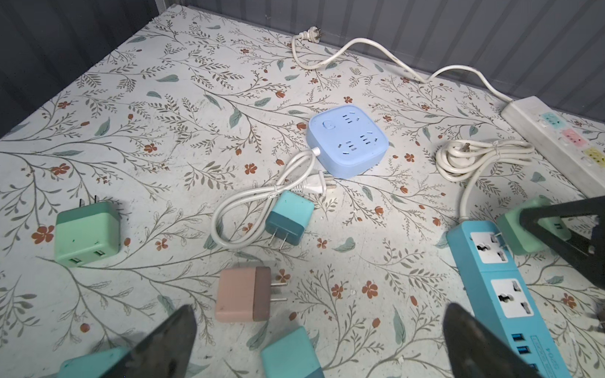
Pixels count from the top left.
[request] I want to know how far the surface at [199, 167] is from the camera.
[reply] The depth is 324 mm.
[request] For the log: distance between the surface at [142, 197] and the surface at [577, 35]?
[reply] Around 751 mm.
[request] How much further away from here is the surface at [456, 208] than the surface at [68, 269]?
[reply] Estimated 80 mm.
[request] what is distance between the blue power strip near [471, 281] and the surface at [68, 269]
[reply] Best guess: 404 mm.
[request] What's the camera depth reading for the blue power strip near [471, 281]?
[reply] 267 mm.
